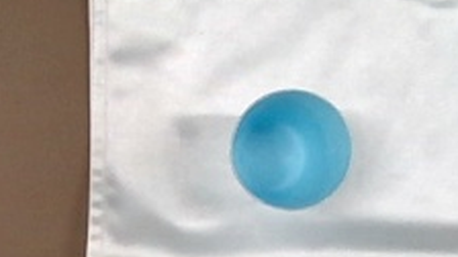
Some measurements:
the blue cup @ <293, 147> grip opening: 7.3 cm
